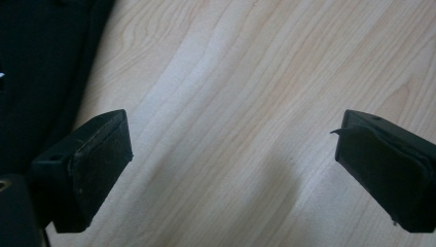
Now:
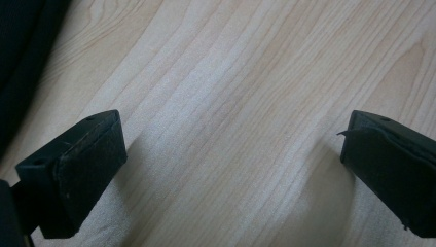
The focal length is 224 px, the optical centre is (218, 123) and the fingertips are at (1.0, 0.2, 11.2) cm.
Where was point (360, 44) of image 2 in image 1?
[357, 83]
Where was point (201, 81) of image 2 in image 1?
[219, 112]
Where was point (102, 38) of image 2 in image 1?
[134, 64]
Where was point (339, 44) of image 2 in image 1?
[339, 82]
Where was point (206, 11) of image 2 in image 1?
[225, 44]
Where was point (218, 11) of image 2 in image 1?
[236, 44]
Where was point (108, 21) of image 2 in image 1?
[139, 47]
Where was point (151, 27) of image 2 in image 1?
[177, 56]
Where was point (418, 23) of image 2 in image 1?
[406, 65]
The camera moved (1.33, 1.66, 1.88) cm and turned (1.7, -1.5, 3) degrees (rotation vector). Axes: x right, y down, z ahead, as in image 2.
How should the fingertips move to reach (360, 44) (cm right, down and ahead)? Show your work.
Match in image 1: (357, 83)
Lens distortion: small
Without the rotation = (357, 83) rotated by (-1.7, 1.5, -3) degrees = (362, 82)
Parallax in y = 82 - 44 = 38 px
Pixels from centre = 82 - 123 = -41 px
Depth = (focal length * move down - pixels from centre * move ahead) / parallax = (224 * 1.66 - (-41) * 1.88) / 38 = (371.84 - (-77.08)) / 38 = 448.92 / 38 = 11.8 cm
Right of the camera = (x - centre x) * depth / focal length = (360 - 218) * 11.8 / 224 = 7.5 cm
Down from the camera = (y - centre y) * depth / focal length = (44 - 123) * 11.8 / 224 = -4.2 cm
Offset = (right, down, depth) - fingertips = (7.5, -4.2, 11.8) - (1.0, 0.2, 11.2) = (6.5, -4.4, 0.6) cm
If I closed now, would that point be between the fingertips? no
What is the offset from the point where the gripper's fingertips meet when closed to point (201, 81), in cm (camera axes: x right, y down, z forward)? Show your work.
Match in image 1: (219, 112)
Lens distortion: small
Without the rotation = (219, 112) rotated by (-1.7, 1.5, -3) degrees = (224, 118)
Parallax in y = 118 - 81 = 37 px
Pixels from centre = 118 - 123 = -5 px
Depth = (focal length * move down - pixels from centre * move ahead) / parallax = (224 * 1.66 - (-5) * 1.88) / 37 = (371.84 - (-9.4)) / 37 = 381.24 / 37 = 10.3 cm
Right of the camera = (x - centre x) * depth / focal length = (201 - 218) * 10.3 / 224 = -0.8 cm
Down from the camera = (y - centre y) * depth / focal length = (81 - 123) * 10.3 / 224 = -1.9 cm
Offset = (right, down, depth) - fingertips = (-0.8, -1.9, 10.3) - (1.0, 0.2, 11.2) = (-1.8, -2.1, -0.9) cm
If I closed now, would that point be between the fingertips? no
